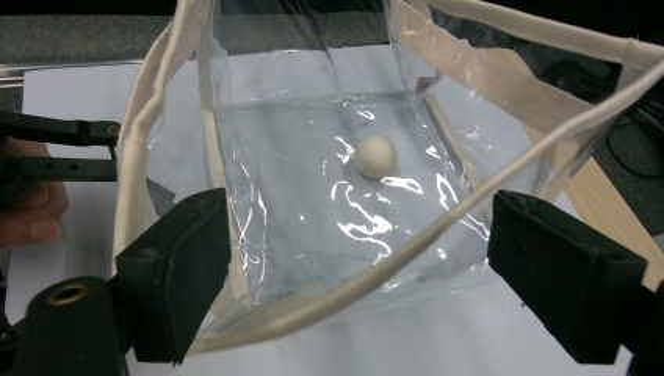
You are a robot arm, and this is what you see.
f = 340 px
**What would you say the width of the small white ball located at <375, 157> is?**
4.0 centimetres

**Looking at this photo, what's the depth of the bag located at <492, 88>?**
22.9 centimetres

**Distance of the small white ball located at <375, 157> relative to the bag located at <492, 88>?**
12.0 centimetres

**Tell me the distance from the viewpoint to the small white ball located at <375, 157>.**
32.1 centimetres

